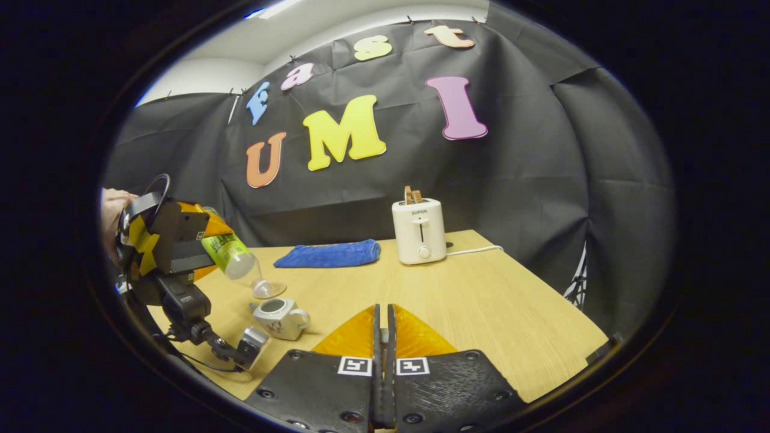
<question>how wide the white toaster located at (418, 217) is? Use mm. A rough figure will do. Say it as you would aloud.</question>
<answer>One hundred nineteen millimetres.</answer>
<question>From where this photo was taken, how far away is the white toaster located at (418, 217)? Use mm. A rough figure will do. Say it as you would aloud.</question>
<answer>Four hundred forty-nine millimetres.</answer>
